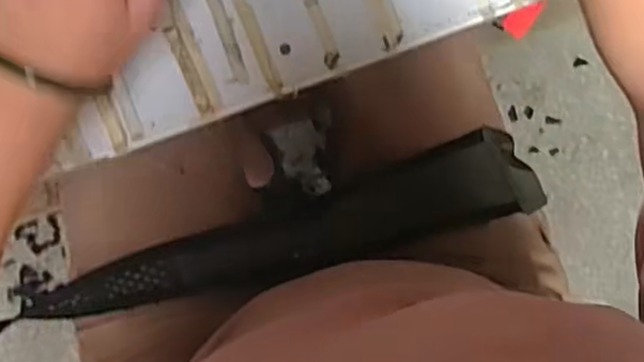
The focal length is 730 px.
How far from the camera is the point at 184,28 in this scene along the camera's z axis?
1.739ft

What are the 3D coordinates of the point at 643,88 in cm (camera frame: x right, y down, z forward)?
(17.4, -5.0, 37.7)

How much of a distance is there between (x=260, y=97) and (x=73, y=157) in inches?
5.30

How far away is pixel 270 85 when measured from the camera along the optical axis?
0.532 meters

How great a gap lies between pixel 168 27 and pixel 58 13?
18.0cm

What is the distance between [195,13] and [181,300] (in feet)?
0.721

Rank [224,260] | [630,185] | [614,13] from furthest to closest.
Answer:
[630,185] > [224,260] > [614,13]

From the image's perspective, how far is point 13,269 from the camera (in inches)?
49.29

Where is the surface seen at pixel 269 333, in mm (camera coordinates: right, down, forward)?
(-28, 85, 413)

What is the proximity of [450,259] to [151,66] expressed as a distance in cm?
27.5

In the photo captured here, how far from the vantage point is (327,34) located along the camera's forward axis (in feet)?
1.745

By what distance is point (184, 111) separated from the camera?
0.534m

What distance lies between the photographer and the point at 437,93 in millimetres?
607

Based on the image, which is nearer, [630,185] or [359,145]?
[359,145]

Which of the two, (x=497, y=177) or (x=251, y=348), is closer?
(x=251, y=348)

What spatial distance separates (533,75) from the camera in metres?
1.252

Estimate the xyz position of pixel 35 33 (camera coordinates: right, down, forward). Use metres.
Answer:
(-0.130, -0.068, 0.354)

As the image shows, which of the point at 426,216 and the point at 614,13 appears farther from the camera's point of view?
the point at 426,216

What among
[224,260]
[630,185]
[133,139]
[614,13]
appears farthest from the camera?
[630,185]

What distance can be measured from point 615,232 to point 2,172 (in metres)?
1.081

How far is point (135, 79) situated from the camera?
0.530 meters

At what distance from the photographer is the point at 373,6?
530 mm
